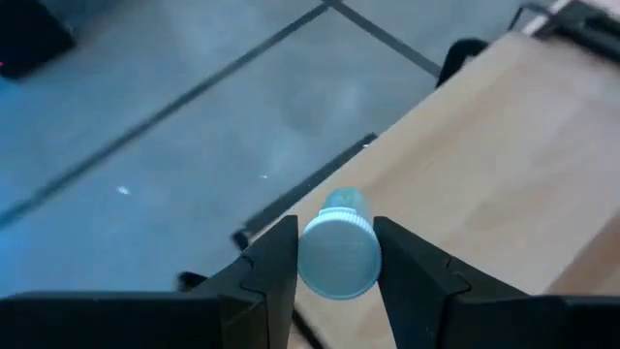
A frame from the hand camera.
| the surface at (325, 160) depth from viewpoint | 146.4 centimeters |
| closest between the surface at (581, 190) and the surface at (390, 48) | the surface at (581, 190) |
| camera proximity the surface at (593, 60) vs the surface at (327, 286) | the surface at (327, 286) |
